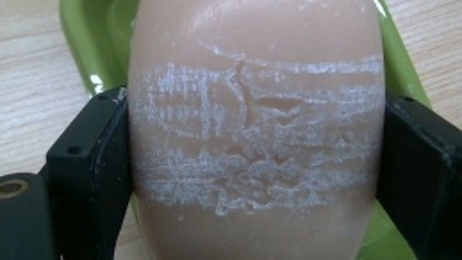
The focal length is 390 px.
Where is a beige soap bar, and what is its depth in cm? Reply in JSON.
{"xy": [255, 68], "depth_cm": 6.6}
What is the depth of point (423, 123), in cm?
7.4
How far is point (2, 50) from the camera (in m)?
0.14
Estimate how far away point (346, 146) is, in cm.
7.0
